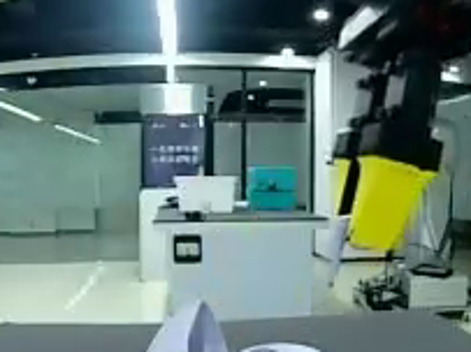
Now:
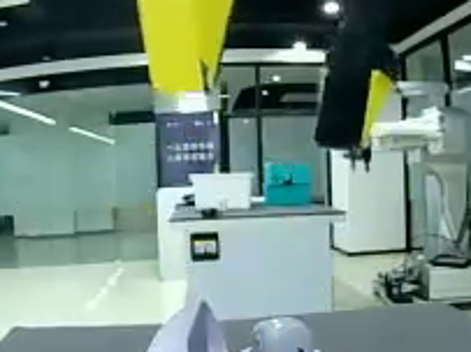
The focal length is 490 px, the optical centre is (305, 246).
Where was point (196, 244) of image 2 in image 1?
[178, 246]
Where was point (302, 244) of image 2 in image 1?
[285, 249]
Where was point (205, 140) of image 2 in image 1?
[190, 142]
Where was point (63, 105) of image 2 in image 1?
[50, 102]
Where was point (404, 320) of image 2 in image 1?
[396, 327]
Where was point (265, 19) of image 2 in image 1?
[255, 24]
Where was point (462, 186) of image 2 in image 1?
[446, 197]
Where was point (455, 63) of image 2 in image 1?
[442, 74]
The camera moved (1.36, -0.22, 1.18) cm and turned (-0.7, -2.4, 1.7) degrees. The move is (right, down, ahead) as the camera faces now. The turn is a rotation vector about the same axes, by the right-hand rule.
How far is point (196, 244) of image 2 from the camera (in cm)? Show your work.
Match in image 1: (178, 246)
Lens distortion: small
Without the rotation = (178, 246) rotated by (0.7, 2.4, -1.7) degrees = (200, 243)
Parallax in x = 200 − 196 = 4 px, too small to triangulate
Estimated depth ≈ 245.7 cm
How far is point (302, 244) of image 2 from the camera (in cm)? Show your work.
Match in image 1: (285, 249)
Lens distortion: small
Without the rotation = (285, 249) rotated by (0.7, 2.4, -1.7) degrees = (306, 243)
Parallax in x = 306 − 302 = 4 px, too small to triangulate
Estimated depth ≈ 256.9 cm
